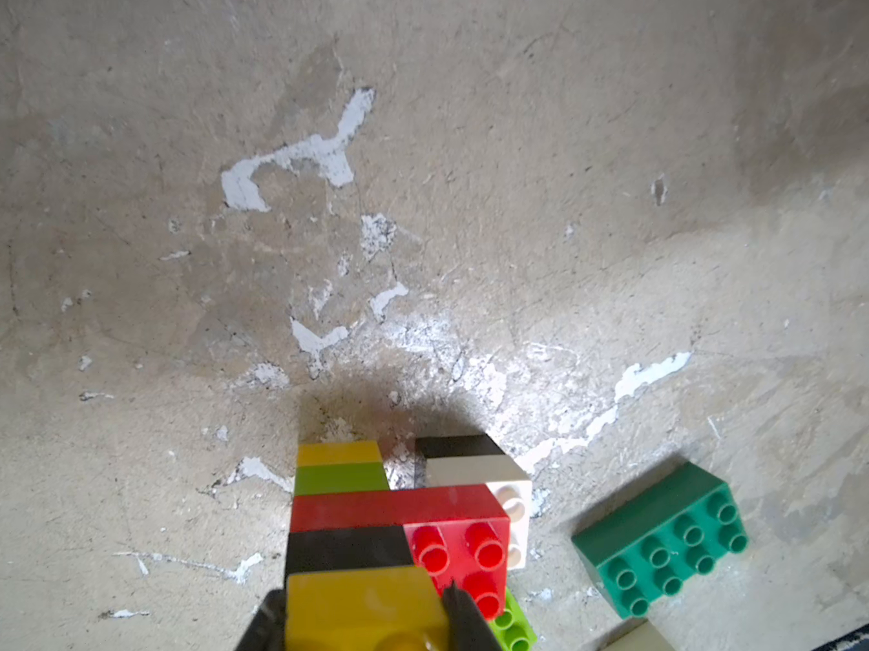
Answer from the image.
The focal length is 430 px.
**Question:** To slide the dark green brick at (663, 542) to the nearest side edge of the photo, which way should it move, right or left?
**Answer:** Right.

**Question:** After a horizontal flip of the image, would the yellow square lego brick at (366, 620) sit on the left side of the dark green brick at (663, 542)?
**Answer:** No.

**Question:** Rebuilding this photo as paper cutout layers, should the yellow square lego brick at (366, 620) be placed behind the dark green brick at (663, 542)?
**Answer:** No.

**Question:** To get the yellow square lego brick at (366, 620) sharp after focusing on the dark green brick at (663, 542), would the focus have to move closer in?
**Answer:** Yes.

